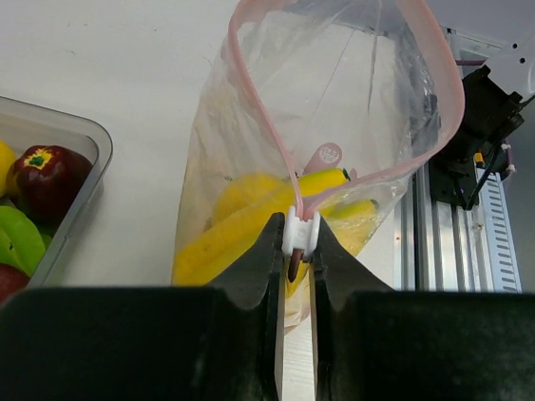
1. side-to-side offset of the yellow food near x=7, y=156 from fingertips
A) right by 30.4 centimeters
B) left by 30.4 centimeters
B) left by 30.4 centimeters
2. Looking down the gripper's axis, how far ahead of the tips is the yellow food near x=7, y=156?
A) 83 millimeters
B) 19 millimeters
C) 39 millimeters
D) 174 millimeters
D) 174 millimeters
